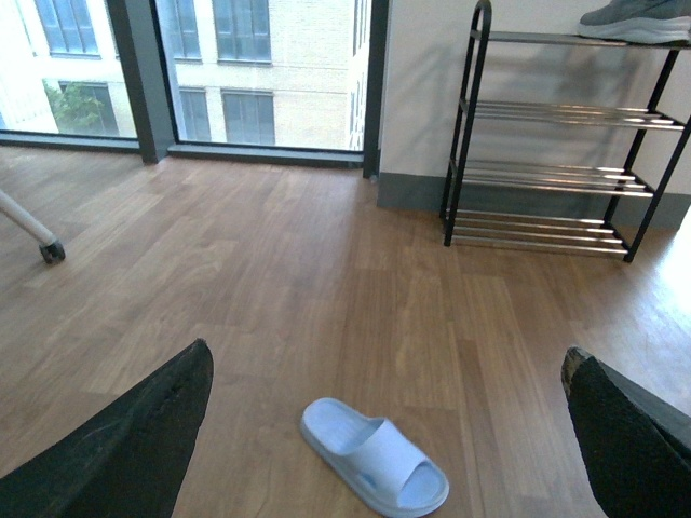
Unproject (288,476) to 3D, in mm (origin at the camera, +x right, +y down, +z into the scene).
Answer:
(-80, 301, 609)

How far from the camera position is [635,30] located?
86.3 centimetres

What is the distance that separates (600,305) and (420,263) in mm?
417

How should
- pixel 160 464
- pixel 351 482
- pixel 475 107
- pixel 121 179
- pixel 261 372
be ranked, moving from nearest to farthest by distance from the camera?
pixel 160 464 < pixel 351 482 < pixel 261 372 < pixel 475 107 < pixel 121 179

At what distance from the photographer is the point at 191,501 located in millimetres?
573

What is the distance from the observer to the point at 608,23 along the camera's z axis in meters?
0.897

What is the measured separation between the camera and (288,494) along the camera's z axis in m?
0.587

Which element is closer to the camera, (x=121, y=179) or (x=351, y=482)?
(x=351, y=482)

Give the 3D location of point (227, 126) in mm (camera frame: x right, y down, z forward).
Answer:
(-509, -596, 1852)

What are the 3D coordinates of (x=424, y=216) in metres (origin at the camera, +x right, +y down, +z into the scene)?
(0.252, -0.154, 1.365)

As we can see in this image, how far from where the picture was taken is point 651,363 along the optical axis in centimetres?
80.3

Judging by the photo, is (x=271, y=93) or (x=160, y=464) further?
(x=271, y=93)

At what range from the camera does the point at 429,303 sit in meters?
0.954

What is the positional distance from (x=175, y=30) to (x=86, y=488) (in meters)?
1.992

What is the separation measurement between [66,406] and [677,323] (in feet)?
3.880

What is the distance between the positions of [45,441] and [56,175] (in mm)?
1344

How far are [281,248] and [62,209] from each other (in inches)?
30.63

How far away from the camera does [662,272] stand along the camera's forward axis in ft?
3.527

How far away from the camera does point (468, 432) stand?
0.672 metres

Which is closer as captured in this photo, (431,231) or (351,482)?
(351,482)

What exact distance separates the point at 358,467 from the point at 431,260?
0.642 m

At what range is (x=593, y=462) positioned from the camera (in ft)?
0.284

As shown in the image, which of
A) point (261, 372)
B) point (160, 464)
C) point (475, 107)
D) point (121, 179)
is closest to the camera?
point (160, 464)
